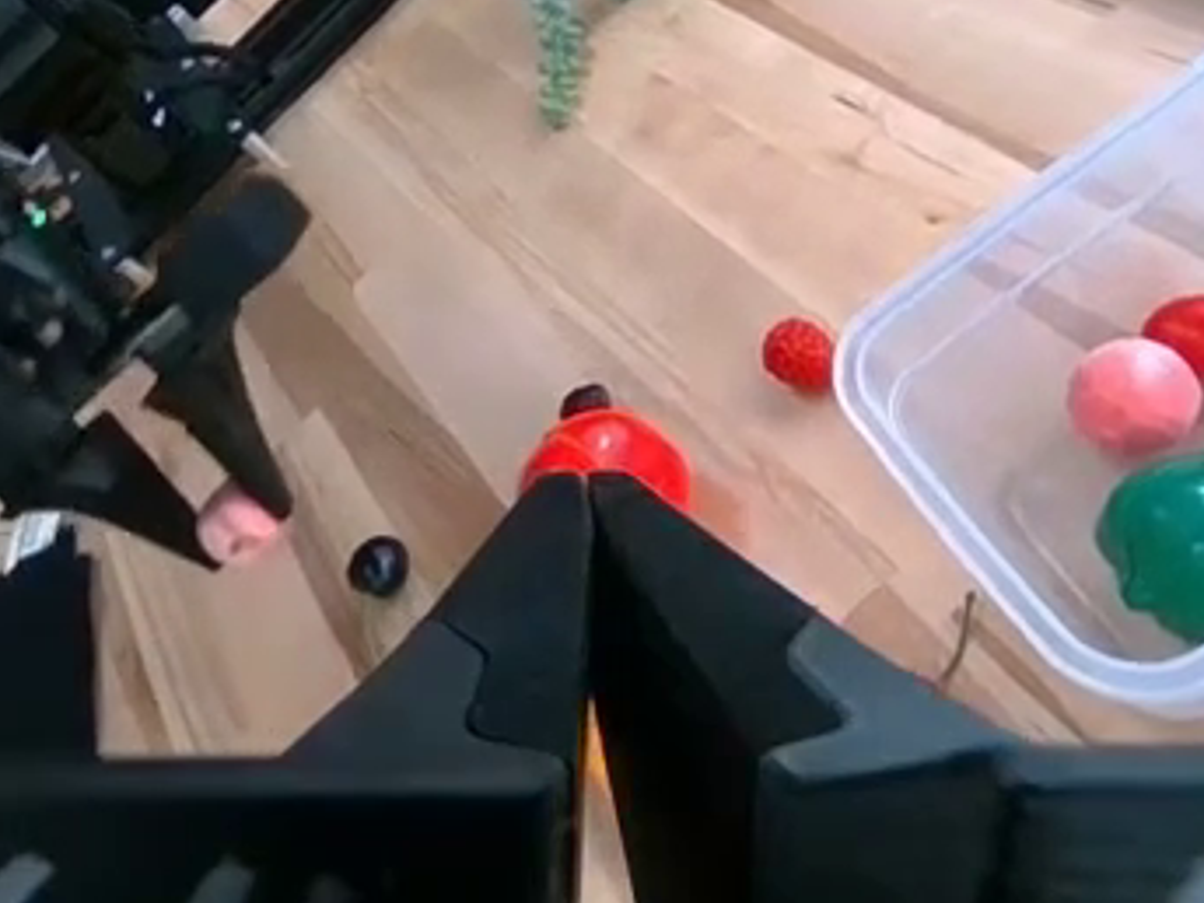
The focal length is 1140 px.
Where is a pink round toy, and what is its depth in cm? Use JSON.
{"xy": [1139, 393], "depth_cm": 31.2}
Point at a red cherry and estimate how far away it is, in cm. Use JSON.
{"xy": [1191, 323], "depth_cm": 32.4}
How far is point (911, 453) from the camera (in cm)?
28.3
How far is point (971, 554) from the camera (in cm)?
26.0
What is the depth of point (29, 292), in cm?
33.1
